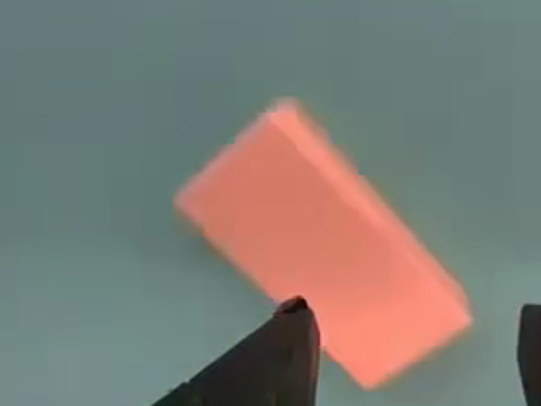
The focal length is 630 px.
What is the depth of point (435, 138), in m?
0.136
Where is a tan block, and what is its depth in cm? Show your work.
Position in the image: (322, 243)
Opposite edges: (230, 146), (424, 358)
Apparent size = √((424 - 230)² + (358 - 146)²) = 287 px
Physical size ≈ 6.4 cm
Depth = focal length × physical size / apparent size = 630 × 6.4 / 287 = 14.0 cm
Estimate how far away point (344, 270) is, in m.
0.140
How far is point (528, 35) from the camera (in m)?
0.126
